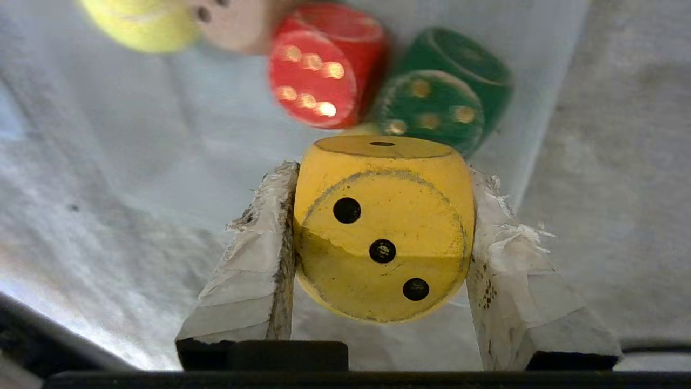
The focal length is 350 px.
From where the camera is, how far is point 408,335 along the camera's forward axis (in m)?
0.355

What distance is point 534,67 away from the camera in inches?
6.91

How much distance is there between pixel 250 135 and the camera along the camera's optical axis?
0.280 m

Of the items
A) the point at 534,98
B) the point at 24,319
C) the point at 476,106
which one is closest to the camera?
the point at 476,106

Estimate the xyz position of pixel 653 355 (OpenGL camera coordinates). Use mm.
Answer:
(222, -114, -249)

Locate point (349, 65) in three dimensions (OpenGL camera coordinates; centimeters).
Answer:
(0.1, 6.1, -16.1)

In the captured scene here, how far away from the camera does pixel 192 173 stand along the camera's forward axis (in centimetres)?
34.0

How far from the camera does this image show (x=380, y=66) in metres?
0.179

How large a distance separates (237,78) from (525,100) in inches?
7.49

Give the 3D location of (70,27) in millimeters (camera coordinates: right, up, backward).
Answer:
(-233, 143, -292)

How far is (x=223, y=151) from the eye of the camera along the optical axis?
0.304 metres

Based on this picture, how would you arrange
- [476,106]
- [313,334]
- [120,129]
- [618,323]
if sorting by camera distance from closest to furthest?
[476,106] < [618,323] < [120,129] < [313,334]

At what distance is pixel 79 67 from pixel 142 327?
0.565m

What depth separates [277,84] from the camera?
178mm

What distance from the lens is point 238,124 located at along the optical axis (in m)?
0.278

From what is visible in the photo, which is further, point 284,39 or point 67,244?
point 67,244

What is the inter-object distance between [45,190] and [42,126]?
0.481 ft

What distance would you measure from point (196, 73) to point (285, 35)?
13.1 centimetres

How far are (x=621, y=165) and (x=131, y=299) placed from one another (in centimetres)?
72.3

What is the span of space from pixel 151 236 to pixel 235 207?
182 mm

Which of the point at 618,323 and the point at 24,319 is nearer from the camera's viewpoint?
the point at 618,323

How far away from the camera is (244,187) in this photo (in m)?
0.321

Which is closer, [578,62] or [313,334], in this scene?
[578,62]
